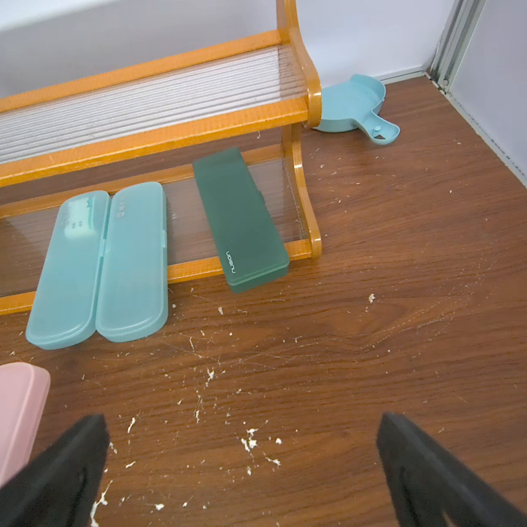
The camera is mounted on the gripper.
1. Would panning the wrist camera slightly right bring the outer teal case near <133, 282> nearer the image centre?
No
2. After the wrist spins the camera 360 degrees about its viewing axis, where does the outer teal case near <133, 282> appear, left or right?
Left
